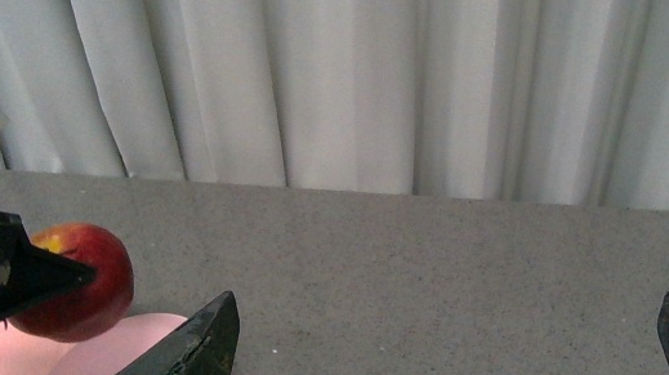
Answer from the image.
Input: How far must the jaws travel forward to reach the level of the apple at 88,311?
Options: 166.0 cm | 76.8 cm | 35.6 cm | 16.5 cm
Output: 16.5 cm
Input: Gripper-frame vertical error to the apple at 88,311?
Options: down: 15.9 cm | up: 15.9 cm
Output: down: 15.9 cm
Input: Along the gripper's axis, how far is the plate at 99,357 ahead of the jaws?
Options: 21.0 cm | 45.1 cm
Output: 21.0 cm
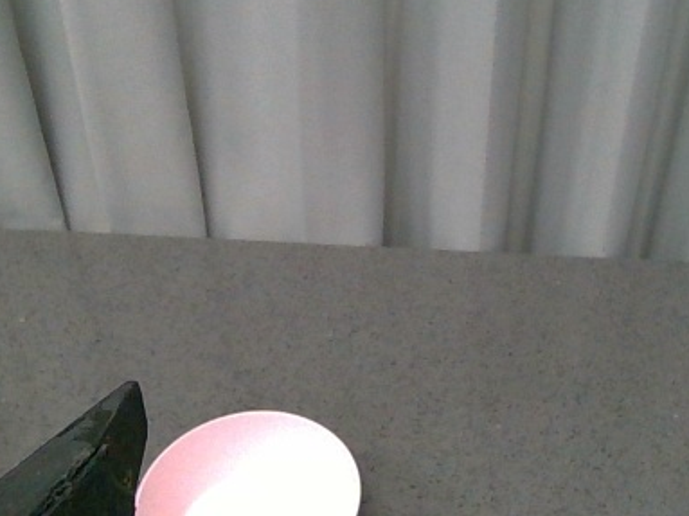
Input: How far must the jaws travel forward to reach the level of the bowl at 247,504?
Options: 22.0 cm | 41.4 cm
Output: 22.0 cm
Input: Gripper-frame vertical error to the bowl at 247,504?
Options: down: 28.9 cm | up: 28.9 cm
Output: down: 28.9 cm
